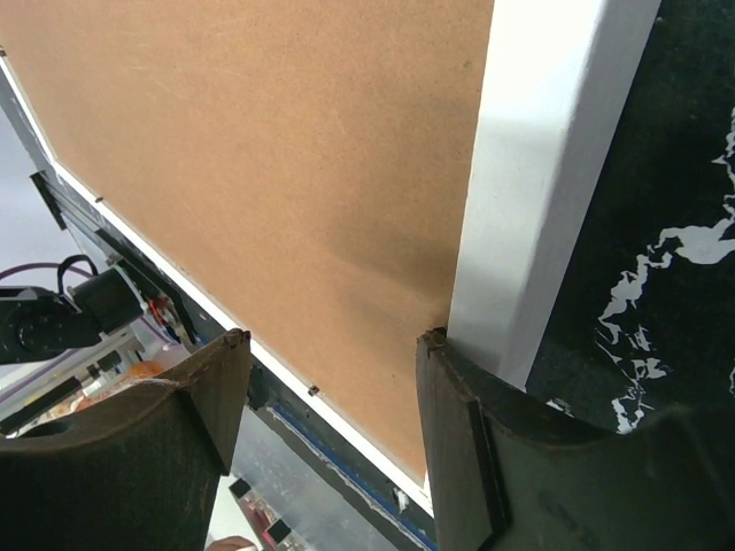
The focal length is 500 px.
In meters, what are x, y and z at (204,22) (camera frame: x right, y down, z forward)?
(-0.050, -0.079, 0.153)

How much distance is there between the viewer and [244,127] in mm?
171

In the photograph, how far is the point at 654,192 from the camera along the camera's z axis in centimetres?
10.5

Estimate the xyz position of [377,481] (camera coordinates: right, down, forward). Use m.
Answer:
(0.006, 0.136, 0.328)

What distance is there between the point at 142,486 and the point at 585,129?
0.10m

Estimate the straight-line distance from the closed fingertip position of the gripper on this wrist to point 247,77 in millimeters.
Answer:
85

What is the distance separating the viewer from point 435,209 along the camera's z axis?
5.08 inches

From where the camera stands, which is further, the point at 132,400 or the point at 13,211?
the point at 13,211

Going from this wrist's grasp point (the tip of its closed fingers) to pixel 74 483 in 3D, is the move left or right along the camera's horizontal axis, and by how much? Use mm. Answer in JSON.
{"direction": "left", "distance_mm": 21}

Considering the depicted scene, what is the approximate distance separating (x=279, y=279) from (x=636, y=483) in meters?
0.19

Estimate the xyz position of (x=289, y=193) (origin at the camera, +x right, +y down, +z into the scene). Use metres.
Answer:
(-0.027, -0.029, 0.173)

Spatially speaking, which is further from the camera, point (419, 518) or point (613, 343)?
point (419, 518)

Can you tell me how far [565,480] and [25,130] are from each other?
2.344 feet

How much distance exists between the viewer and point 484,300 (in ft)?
0.41

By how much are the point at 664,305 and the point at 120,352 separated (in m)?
0.91

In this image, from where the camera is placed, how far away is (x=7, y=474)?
45mm

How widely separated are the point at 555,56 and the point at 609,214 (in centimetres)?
4.6

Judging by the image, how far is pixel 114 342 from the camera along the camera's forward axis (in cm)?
84.7

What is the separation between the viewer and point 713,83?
88 millimetres

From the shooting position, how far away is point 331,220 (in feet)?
0.54

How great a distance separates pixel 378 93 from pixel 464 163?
1.08 inches

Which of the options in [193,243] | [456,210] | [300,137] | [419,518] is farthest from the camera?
[419,518]

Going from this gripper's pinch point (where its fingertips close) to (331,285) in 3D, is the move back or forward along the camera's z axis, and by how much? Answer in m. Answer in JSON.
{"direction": "forward", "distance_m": 0.037}

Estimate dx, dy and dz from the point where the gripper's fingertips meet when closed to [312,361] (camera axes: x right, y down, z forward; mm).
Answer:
(-15, 21, 87)

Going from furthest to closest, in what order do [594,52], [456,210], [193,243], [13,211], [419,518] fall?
[13,211] → [419,518] → [193,243] → [456,210] → [594,52]

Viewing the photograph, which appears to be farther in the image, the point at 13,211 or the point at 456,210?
the point at 13,211

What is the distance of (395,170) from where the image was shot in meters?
0.13
